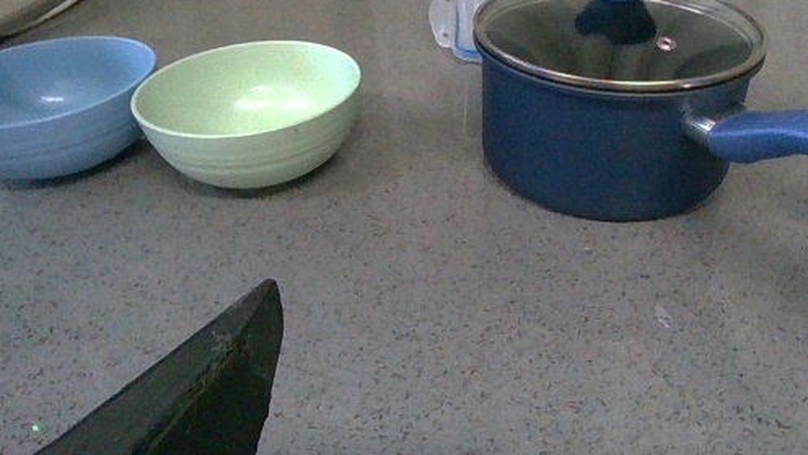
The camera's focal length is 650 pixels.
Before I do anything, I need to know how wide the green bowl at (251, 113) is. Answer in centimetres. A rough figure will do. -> A grasp on the green bowl at (251, 113) requires a jaw opening of about 12 centimetres.
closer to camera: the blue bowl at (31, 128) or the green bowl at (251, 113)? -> Between the blue bowl at (31, 128) and the green bowl at (251, 113), the one closer to the camera is the blue bowl.
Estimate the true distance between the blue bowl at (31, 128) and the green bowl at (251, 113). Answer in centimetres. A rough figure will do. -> Measured point to point, the blue bowl at (31, 128) and the green bowl at (251, 113) are 13 centimetres apart.
